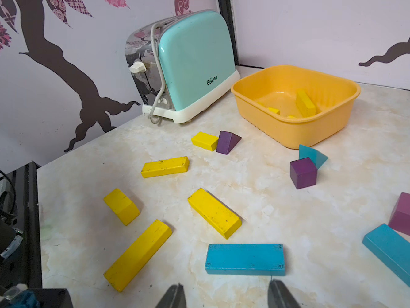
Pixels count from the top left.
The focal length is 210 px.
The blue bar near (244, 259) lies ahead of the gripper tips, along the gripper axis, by 0.111 m.
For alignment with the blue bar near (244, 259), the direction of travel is right.
